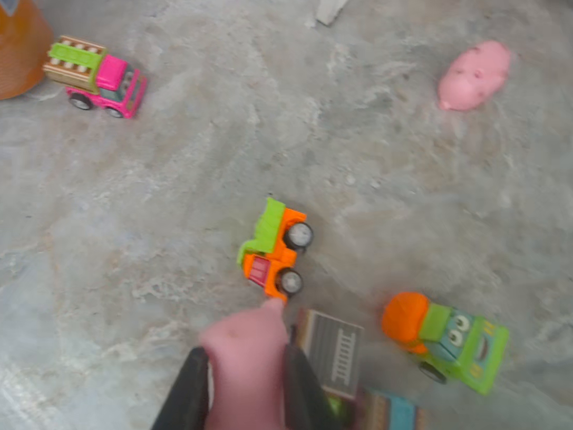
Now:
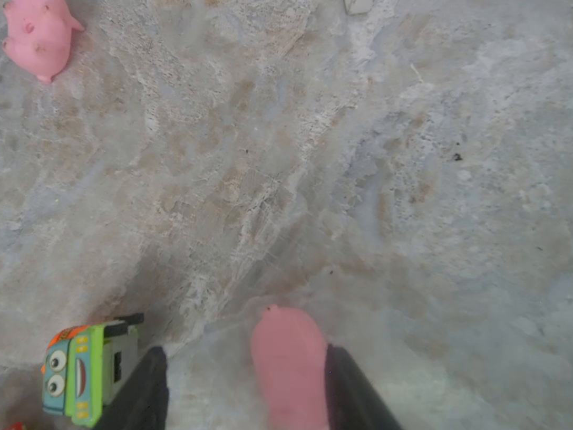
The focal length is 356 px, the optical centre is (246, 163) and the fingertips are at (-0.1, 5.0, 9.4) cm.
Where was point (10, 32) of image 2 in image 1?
[463, 66]
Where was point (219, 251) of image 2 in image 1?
[518, 330]
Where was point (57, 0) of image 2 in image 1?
[505, 72]
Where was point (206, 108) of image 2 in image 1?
[551, 223]
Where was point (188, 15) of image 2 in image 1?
[565, 148]
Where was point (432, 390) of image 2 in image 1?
out of view
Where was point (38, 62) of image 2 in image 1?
[466, 99]
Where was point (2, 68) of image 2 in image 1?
[411, 72]
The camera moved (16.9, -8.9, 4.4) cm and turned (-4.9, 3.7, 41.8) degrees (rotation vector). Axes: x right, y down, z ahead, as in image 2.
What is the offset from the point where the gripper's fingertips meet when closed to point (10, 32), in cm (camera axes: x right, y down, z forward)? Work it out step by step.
In image 1: (463, 66)
Lens distortion: small
Corrected for the turn = (463, 66) rotated by (4.9, -3.7, -41.8) degrees = (313, -77)
Shift in x = 313 − 10 = 303 px
Pixels from centre = 313 − 246 = 67 px
Depth = (focal length × move right − pixels from centre × move ahead) / shift = (356 × 16.9 − 67 × 4.4) / 303 = (6016.4 − 294.8) / 303 = 5721.6 / 303 = 18.9 cm
Right of the camera ≈ -12.5 cm
Down from the camera ≈ -6.5 cm
Offset = (right, down, depth) − fingertips = (-12.5, -6.5, 18.9) − (-0.1, 5.0, 9.4) = (-12.4, -11.5, 9.5) cm
Between the fingers? no
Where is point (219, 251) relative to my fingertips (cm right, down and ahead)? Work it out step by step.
In image 1: (518, 330)
Lens distortion: small
Corrected for the turn = (518, 330) rotated by (4.9, -3.7, -41.8) degrees = (510, 90)
Shift in x = 510 − 219 = 291 px
Pixels from centre = 510 − 246 = 264 px
Depth = (focal length × move right − pixels from centre × move ahead) / shift = (356 × 16.9 − 264 × 4.4) / 291 = (6016.4 − 1161.6) / 291 = 4854.8 / 291 = 16.7 cm
Right of the camera ≈ -1.2 cm
Down from the camera ≈ 3.9 cm
Offset = (right, down, depth) − fingertips = (-1.2, 3.9, 16.7) − (-0.1, 5.0, 9.4) = (-1.1, -1.1, 7.3) cm
Between the fingers? no
